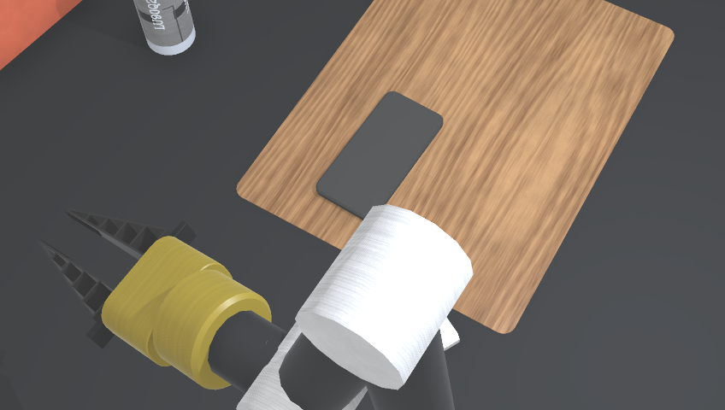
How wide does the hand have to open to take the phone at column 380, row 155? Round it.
7 cm.

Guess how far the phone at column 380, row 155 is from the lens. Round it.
100 cm.

